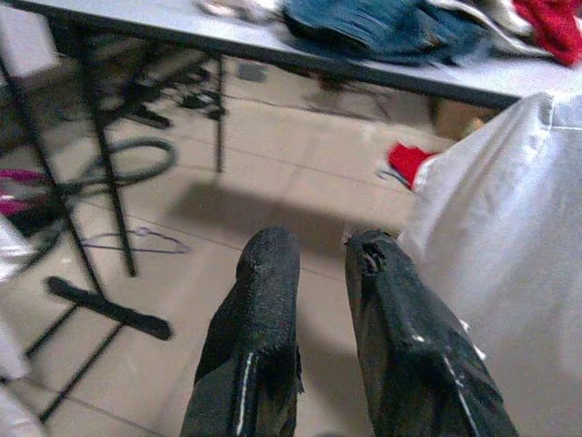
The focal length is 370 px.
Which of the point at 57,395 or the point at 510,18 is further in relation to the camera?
the point at 57,395

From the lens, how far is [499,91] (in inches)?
18.06

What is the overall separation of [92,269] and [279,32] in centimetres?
72.9

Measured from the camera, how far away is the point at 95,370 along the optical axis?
2.783 feet

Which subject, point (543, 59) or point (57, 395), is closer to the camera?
point (543, 59)

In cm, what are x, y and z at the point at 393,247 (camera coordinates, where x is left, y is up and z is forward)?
(-2.1, -0.6, 8.1)

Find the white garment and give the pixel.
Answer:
[510,255]

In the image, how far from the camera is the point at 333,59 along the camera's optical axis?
0.486m

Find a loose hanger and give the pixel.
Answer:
(136, 240)

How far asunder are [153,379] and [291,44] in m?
0.764

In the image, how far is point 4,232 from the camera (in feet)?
1.652

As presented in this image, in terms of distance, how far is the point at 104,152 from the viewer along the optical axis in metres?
0.810

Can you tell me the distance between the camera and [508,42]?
0.553m

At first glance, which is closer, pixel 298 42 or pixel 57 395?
pixel 298 42

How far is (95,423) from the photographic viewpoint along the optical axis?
2.562 ft

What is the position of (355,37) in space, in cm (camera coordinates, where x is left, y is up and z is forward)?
(-7.3, 22.1, 45.1)

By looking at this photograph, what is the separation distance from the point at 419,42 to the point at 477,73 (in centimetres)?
9.9

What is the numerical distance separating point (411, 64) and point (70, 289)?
38.40 inches

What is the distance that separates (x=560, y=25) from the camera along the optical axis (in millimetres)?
573
